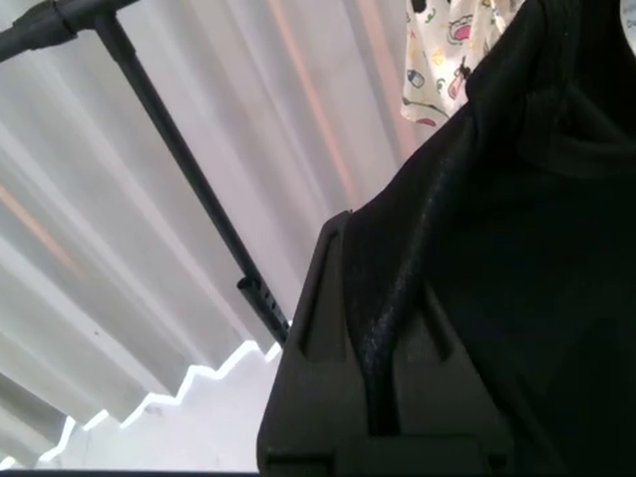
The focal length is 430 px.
The actual distance between the surface at <445, 52> and the surface at <17, 278> is close to 115.3 cm.
A straight line from the surface at <129, 333> to the surface at <168, 159> would be 58.2 cm long.
Of the surface at <168, 159> and the surface at <445, 52>, nearest the camera position is the surface at <445, 52>.
Looking at the surface at <17, 278> and the surface at <190, 366>, the one further back is the surface at <190, 366>.
Measured point to point, the surface at <80, 117> and the surface at <208, 233> are 42.6 cm apart.
Between the surface at <208, 233> and the surface at <80, 117>, the greater distance from the camera belongs to the surface at <208, 233>.
